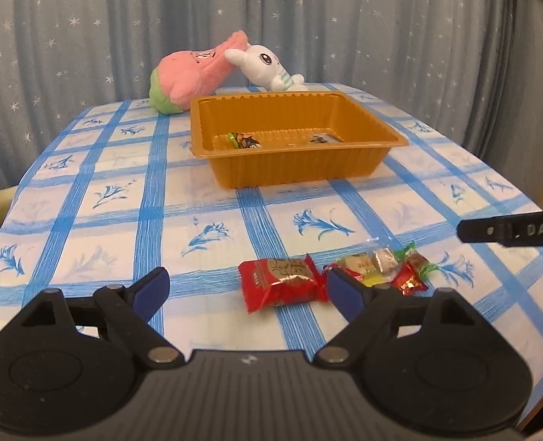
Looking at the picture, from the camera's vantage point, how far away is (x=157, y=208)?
0.316 m

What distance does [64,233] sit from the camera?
27.0 cm

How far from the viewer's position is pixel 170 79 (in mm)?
499

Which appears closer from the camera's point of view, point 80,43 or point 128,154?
point 128,154

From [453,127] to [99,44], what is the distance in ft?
4.562

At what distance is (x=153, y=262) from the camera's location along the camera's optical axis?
253mm

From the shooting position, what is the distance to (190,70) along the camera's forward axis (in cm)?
50.7

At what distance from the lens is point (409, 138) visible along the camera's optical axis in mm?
504

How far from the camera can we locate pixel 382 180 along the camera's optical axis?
383 millimetres

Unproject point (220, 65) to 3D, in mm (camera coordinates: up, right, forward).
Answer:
(319, -101, 533)

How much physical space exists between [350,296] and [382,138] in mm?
329

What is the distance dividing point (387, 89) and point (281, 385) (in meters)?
1.090

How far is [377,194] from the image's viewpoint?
356mm

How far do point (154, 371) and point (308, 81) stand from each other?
0.954m

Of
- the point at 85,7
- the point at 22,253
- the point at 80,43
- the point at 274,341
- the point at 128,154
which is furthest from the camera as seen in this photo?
the point at 80,43

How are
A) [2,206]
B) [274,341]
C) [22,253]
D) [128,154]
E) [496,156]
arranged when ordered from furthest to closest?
[496,156]
[2,206]
[128,154]
[22,253]
[274,341]

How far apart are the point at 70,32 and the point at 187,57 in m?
0.413

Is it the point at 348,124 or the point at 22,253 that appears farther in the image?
the point at 348,124

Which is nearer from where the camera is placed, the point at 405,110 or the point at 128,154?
the point at 128,154

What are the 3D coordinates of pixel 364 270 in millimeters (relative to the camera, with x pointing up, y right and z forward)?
(-44, 81, 241)

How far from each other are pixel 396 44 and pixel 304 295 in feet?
3.273

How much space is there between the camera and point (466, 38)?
84.0cm

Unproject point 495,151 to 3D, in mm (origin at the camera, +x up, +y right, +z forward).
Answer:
(316, 1128, 1102)
